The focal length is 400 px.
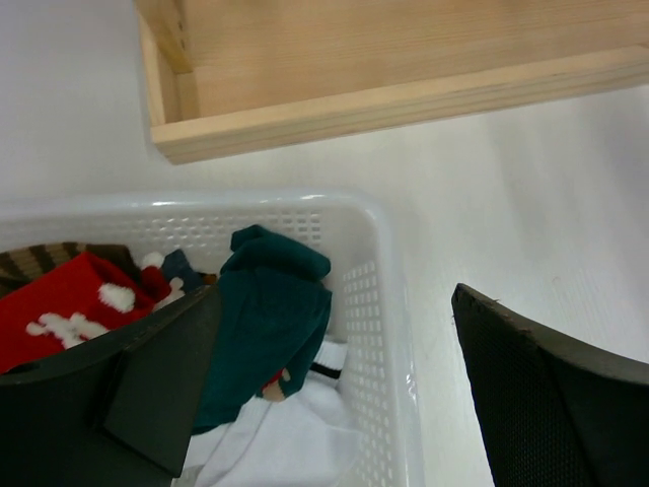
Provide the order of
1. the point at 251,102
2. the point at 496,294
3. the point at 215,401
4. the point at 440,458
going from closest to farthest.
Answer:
the point at 215,401 < the point at 440,458 < the point at 496,294 < the point at 251,102

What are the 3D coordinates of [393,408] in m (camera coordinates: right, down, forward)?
(0.040, 0.102, 0.246)

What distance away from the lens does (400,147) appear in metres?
0.388

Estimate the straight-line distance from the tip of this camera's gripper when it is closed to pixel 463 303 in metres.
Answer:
0.047

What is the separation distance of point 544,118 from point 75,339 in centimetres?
45.4

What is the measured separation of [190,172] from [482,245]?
0.938ft

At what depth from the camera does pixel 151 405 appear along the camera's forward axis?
0.317 feet

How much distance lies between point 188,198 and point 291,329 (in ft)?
0.386

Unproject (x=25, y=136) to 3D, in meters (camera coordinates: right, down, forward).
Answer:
(-0.299, -0.106, 0.386)

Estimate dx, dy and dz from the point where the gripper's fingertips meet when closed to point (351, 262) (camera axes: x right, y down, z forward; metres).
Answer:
(0.016, -0.005, 0.165)

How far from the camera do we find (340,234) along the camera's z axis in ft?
1.005

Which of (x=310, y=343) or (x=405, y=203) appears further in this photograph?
(x=405, y=203)

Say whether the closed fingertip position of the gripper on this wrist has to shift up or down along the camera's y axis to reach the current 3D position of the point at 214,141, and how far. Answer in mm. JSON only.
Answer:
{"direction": "up", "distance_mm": 110}

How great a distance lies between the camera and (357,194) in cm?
27.1

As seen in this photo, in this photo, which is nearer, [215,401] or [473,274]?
[215,401]

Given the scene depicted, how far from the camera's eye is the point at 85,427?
7.2 centimetres

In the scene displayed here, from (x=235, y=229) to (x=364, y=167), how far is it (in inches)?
5.83

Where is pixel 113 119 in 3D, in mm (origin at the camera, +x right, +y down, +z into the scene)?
(-215, -124, 390)

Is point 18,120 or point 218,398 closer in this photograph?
point 218,398

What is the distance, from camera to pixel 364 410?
29.4 cm

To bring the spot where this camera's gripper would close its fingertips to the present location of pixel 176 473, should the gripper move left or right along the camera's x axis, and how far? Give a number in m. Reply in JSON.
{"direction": "left", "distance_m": 0.045}

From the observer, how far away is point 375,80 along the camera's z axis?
39.7 cm

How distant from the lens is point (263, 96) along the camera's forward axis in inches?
15.44

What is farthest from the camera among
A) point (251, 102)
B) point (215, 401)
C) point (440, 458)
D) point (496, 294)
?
point (251, 102)

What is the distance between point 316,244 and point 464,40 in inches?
10.72

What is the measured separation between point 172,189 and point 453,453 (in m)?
0.348

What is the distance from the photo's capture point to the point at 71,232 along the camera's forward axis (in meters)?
0.285
